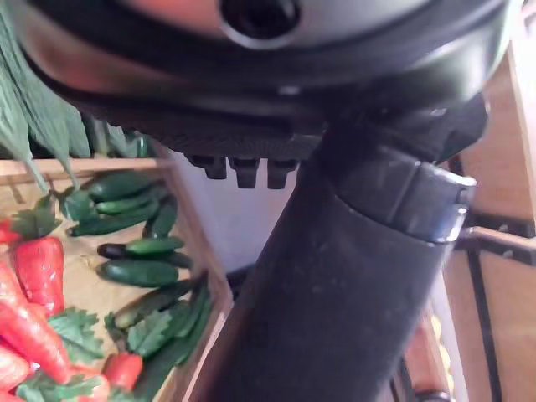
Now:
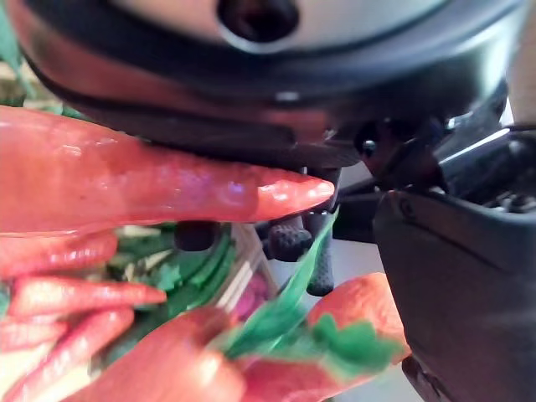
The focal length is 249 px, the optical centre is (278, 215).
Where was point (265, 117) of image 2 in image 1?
on the gripper
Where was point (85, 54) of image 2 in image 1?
on the gripper
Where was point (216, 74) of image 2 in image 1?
on the gripper
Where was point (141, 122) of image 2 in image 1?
on the gripper
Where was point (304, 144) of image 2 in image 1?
on the gripper
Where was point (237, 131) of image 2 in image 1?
on the gripper
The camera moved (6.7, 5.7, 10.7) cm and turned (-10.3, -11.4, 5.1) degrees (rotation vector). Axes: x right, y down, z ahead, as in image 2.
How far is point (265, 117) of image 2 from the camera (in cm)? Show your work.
In image 1: it moves with the camera, so can't triangulate
Estimated depth ≈ 5.0 cm
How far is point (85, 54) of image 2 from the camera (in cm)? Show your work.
In image 1: it moves with the camera, so can't triangulate
Estimated depth ≈ 3.9 cm
